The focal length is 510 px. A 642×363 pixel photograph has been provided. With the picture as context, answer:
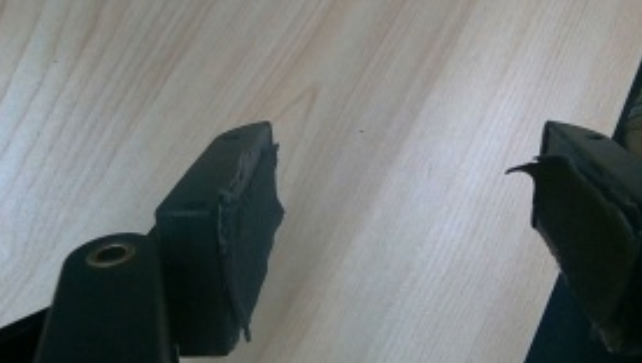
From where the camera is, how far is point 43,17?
19.5cm

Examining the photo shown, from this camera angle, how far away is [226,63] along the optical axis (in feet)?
0.653

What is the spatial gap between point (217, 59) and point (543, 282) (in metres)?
0.158

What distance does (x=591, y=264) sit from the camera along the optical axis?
8.2cm

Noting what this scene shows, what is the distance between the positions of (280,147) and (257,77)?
0.029 metres

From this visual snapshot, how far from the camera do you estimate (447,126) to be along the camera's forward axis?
0.205 m

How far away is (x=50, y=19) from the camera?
7.67 inches

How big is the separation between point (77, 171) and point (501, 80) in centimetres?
17.0

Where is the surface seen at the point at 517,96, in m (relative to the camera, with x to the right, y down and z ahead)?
(0.085, -0.037, 0.211)

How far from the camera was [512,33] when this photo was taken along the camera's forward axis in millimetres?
215

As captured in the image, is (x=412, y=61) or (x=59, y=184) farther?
(x=412, y=61)

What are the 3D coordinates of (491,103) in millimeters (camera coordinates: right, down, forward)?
(73, -33, 209)

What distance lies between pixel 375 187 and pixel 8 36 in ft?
0.476

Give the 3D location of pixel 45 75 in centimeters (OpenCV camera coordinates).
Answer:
(-9.9, -3.8, 19.2)

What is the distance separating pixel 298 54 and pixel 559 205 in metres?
0.134

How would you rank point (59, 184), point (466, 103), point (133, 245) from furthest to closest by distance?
point (466, 103) → point (59, 184) → point (133, 245)

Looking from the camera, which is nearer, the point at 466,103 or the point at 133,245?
the point at 133,245

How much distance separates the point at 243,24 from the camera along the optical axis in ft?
0.663

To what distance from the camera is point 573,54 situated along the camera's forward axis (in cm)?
21.7

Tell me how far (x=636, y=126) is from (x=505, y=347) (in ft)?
0.544

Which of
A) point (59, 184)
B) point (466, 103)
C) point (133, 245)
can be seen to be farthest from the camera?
point (466, 103)

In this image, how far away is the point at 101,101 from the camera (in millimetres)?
192

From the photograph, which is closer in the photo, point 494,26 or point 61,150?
point 61,150
